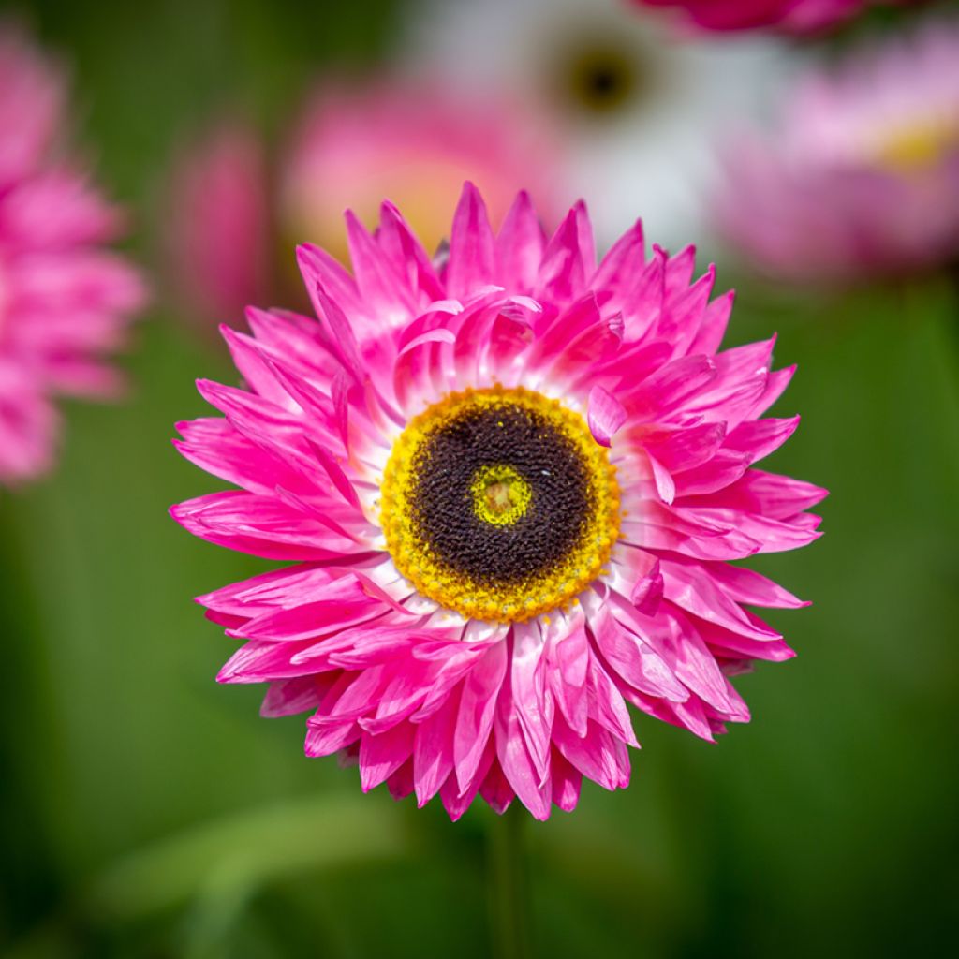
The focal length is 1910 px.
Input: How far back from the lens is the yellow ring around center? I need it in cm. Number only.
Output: 12.8
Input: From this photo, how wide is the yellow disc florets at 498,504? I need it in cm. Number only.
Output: 1.6
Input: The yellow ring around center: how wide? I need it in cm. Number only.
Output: 1.6
